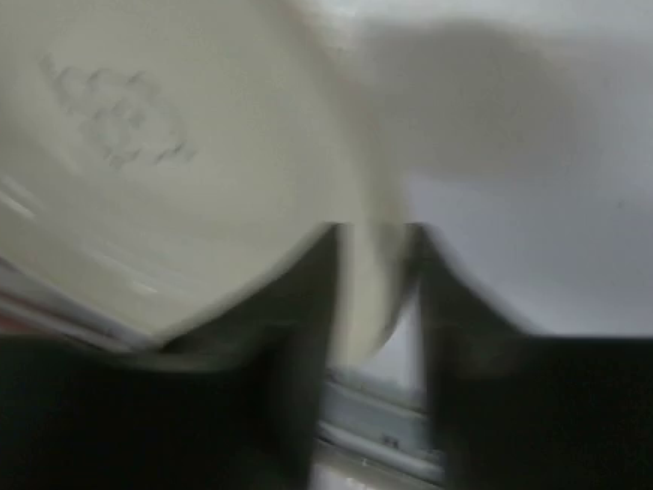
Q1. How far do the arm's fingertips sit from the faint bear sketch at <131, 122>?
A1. 83 millimetres

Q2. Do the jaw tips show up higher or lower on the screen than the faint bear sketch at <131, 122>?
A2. lower

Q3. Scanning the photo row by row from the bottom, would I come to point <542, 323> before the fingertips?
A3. yes

